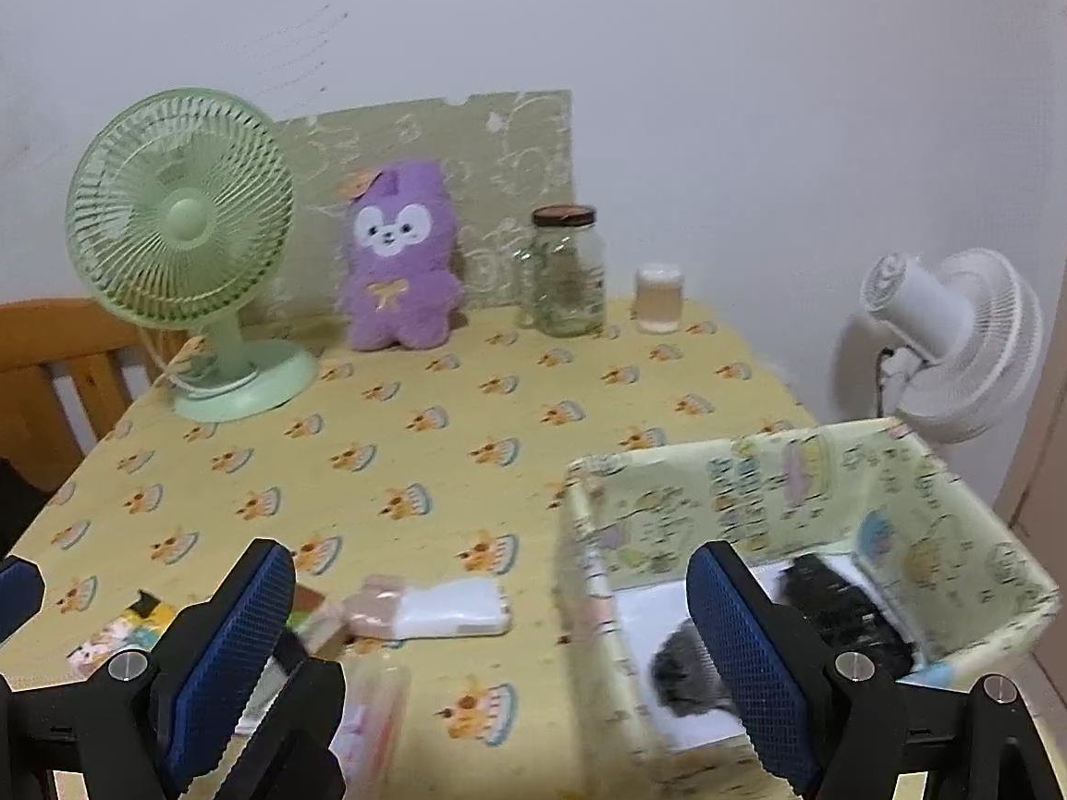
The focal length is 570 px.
> The green desk fan or the purple plush toy: which one is farther away from the camera?
the purple plush toy
> The purple plush toy — how wide is it in reality?
11.9cm
